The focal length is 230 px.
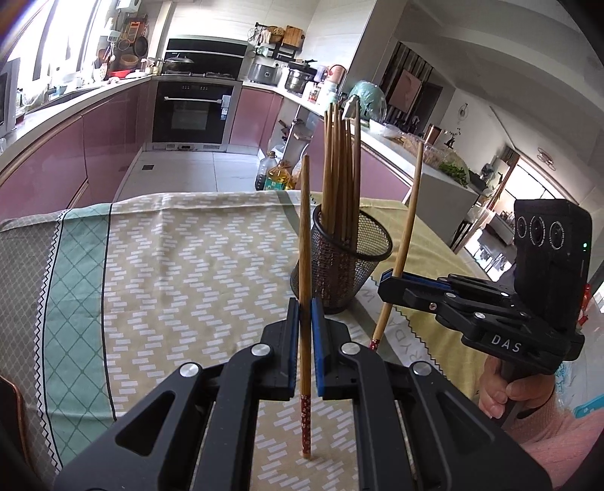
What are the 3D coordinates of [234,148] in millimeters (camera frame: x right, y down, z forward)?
(-740, -1023, 2252)

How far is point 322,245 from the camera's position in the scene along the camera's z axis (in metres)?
0.22

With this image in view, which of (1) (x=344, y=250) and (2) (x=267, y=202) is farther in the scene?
(2) (x=267, y=202)

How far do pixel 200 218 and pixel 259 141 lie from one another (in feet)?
7.55

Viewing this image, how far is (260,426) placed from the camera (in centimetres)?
14.7

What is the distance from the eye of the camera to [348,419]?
171 mm

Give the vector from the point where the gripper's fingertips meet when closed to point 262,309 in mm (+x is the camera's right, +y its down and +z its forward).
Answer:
(-44, 35, 110)

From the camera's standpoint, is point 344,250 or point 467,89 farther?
point 467,89

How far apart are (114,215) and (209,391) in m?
0.30

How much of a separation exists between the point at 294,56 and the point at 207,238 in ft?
9.43

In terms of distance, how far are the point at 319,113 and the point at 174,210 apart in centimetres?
128.3

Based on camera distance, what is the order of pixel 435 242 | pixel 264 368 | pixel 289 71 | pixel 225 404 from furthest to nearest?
pixel 289 71, pixel 435 242, pixel 264 368, pixel 225 404

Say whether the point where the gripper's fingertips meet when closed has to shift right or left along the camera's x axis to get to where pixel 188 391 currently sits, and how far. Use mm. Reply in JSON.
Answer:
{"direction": "left", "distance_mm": 36}

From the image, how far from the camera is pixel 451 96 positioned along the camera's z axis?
324.9cm

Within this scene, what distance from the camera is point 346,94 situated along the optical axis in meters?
1.54

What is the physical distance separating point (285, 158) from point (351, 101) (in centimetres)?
74.2

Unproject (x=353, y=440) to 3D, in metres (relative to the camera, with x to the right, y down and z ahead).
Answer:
(0.046, 0.181, 0.154)

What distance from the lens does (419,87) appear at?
9.470 ft

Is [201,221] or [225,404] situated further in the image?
[201,221]

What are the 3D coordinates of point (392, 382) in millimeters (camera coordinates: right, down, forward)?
(31, 48, 67)

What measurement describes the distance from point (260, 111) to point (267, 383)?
2471mm

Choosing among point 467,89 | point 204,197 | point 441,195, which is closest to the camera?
point 204,197

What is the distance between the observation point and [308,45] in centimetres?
189.5

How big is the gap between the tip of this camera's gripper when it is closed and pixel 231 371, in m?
0.07

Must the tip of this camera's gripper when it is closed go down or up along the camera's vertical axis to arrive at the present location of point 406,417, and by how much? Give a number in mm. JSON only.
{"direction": "down", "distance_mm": 24}

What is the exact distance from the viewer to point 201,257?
0.26 metres

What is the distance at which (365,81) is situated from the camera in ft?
4.66
